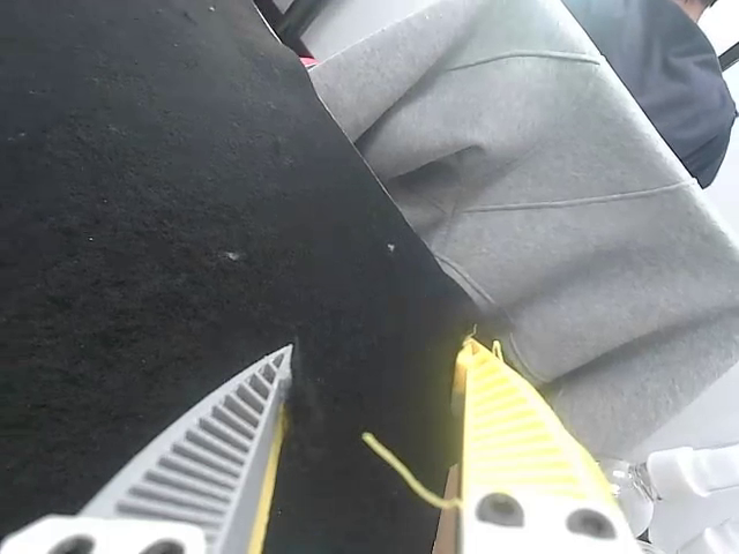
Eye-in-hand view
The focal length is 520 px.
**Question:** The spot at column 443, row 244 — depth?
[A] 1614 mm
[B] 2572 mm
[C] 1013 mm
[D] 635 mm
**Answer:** [D]

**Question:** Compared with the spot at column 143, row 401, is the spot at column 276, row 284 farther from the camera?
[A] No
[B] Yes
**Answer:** [B]

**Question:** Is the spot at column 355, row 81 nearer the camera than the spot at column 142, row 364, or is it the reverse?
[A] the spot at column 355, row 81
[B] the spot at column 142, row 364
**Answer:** [B]

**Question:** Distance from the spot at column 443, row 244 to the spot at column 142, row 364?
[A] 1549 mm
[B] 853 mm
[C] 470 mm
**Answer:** [C]

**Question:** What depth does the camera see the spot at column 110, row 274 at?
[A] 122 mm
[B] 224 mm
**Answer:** [B]

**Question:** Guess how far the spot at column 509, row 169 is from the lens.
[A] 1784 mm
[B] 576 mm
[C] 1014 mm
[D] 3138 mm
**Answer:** [B]

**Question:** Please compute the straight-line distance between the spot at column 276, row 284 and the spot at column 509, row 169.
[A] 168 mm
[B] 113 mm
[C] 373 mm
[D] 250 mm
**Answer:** [C]

